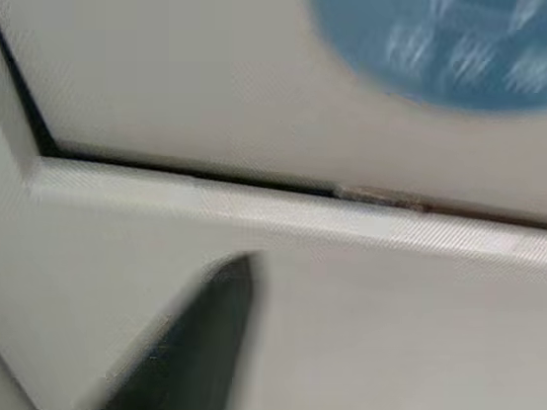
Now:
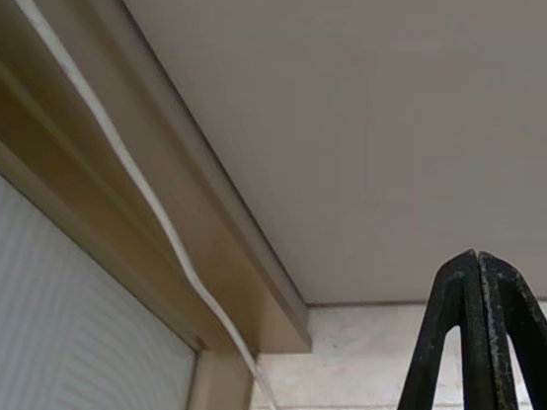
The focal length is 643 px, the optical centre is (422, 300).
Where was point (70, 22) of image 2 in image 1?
out of view
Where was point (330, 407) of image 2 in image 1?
out of view
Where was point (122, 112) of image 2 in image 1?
out of view
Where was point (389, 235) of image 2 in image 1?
out of view
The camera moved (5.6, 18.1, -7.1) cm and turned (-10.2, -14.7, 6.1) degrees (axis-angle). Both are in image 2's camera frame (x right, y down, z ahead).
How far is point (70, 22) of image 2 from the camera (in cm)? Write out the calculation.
In image 1: out of view, so can't triangulate
Depth by eye ≈ 40.4 cm
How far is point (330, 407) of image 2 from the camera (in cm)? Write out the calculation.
In image 1: out of view, so can't triangulate
Depth by eye ≈ 77.4 cm
